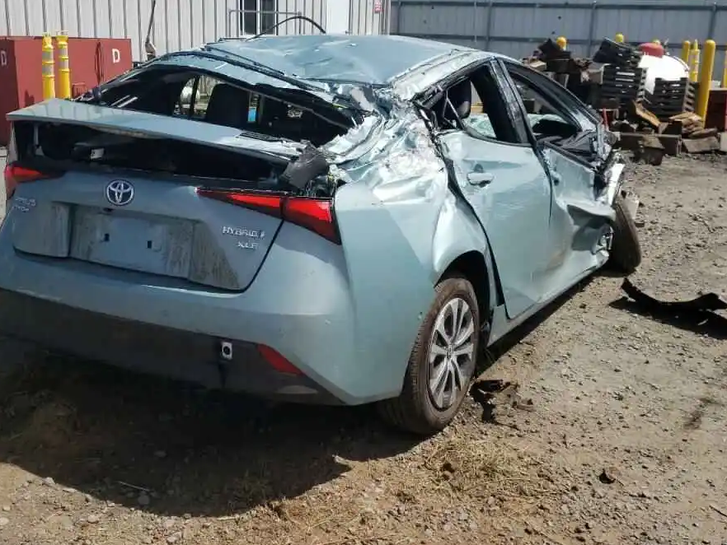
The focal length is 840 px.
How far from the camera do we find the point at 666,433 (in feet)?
12.6

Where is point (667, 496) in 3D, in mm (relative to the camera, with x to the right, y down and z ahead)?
(1178, 866, 3331)

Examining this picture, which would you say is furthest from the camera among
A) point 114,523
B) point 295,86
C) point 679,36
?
point 679,36

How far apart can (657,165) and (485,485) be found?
28.2 feet

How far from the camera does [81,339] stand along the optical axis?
3.19 meters

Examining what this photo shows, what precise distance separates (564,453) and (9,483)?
2213 millimetres

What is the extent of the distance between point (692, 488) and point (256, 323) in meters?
1.86

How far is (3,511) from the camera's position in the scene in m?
2.97

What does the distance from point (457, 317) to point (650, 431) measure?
1059 millimetres

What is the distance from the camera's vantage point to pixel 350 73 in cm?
378

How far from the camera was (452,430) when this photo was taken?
3727 mm

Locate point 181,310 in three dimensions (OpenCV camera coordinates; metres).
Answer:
(-0.64, 0.14, 2.98)

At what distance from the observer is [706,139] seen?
11.8 metres

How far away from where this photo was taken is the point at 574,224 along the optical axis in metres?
4.83

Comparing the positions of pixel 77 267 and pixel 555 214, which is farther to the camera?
pixel 555 214

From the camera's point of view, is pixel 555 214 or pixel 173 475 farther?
pixel 555 214

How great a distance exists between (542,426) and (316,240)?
60.7 inches

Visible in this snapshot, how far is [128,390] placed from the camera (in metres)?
3.83

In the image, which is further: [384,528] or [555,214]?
[555,214]

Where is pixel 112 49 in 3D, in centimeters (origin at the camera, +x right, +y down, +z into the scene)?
(-352, -312, 1161)

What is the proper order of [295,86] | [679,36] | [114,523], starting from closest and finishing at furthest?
1. [114,523]
2. [295,86]
3. [679,36]

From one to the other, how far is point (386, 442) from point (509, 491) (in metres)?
0.57

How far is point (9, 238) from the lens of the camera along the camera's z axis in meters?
3.40
